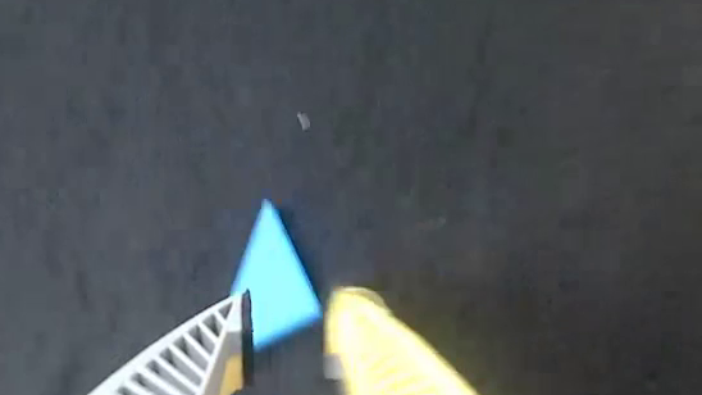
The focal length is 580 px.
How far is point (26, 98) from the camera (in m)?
0.201
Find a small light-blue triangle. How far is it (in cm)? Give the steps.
Location: (272, 271)
Endpoints: (232, 287), (300, 259)
Size in pixels = √((300 − 232)² + (287 − 259)²) = 74 px
Real size ≈ 2.1 cm
Depth = focal length × real size / size in pixels = 580 × 2.1 / 74 = 16.5 cm
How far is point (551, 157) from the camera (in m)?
0.151
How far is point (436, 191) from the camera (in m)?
0.157
